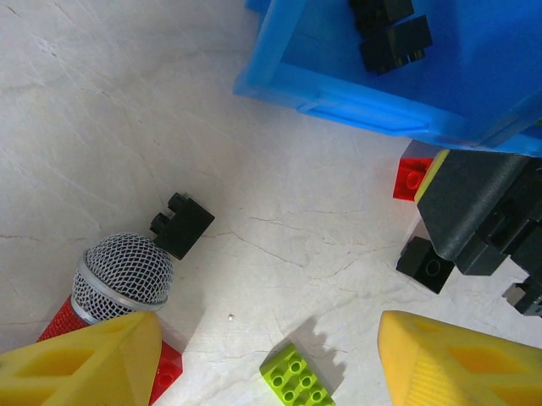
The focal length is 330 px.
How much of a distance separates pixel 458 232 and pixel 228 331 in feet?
0.526

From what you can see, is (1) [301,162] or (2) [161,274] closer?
(2) [161,274]

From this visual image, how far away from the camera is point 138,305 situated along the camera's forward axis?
166 millimetres

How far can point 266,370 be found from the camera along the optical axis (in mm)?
239

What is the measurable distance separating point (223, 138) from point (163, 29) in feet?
0.241

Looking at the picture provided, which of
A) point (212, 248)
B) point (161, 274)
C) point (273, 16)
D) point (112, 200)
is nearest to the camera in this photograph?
point (273, 16)

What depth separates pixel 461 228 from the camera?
0.519 feet

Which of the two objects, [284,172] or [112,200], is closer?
[112,200]

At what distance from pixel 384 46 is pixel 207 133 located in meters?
0.125

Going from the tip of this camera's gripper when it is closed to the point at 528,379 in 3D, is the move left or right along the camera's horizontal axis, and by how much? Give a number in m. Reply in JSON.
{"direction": "right", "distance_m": 0.045}

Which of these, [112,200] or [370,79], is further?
[370,79]

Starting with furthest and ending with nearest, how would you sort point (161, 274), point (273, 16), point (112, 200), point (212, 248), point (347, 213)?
1. point (347, 213)
2. point (212, 248)
3. point (112, 200)
4. point (161, 274)
5. point (273, 16)

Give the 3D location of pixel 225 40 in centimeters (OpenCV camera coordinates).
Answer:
(-2.6, -10.4, 21.0)

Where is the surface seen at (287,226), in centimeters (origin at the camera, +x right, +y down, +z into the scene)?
(1.5, 1.6, 23.7)

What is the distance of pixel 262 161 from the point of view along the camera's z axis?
226 millimetres

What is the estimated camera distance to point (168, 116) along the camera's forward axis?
0.206 meters

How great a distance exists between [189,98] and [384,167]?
0.151 meters

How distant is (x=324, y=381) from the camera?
263 mm

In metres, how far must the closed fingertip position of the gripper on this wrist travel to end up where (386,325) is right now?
0.032

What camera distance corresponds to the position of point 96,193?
199mm

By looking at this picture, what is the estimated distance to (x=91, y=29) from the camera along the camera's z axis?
0.616ft

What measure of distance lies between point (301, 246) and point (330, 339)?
8.1 centimetres

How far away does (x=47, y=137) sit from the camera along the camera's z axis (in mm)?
188

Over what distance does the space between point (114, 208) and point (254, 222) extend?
8.9 cm

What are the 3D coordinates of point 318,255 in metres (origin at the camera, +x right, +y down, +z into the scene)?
(0.039, 0.038, 0.247)

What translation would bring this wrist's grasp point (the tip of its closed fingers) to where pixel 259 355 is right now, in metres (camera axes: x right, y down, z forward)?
(-0.006, 0.076, 0.151)

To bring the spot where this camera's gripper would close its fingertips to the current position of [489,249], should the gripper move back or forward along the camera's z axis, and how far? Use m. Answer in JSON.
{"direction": "forward", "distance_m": 0.059}
